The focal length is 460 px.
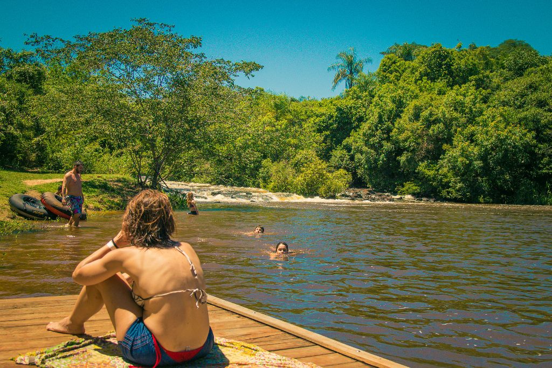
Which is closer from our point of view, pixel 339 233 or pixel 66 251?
pixel 66 251

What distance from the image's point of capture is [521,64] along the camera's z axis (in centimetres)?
4869

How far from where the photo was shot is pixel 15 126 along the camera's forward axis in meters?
24.0

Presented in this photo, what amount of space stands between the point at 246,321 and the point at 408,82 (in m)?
61.6

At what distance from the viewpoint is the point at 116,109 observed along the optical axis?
82.8ft

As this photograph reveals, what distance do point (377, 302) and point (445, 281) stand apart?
2406mm

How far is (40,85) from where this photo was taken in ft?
137

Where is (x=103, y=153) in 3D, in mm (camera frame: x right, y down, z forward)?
(-13575, -2372, 36469)

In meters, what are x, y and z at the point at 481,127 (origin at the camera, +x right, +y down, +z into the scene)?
(16.81, -4.63, 37.94)

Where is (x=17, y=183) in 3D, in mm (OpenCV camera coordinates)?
(-12418, -26, 22297)

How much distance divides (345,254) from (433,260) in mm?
2294

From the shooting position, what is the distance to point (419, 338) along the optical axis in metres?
6.23

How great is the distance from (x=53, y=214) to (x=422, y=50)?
58.3 m

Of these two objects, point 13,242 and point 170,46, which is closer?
point 13,242

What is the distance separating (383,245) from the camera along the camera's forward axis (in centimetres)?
1447

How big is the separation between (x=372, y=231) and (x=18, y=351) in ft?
49.6

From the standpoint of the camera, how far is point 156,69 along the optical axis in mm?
26016

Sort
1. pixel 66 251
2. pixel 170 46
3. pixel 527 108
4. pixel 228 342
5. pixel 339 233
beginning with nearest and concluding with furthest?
pixel 228 342
pixel 66 251
pixel 339 233
pixel 170 46
pixel 527 108

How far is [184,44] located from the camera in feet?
87.2

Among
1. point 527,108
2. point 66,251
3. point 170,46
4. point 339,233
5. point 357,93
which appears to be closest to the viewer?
point 66,251

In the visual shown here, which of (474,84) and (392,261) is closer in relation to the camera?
(392,261)

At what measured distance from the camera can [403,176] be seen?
4856 centimetres

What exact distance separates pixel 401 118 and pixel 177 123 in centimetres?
3003
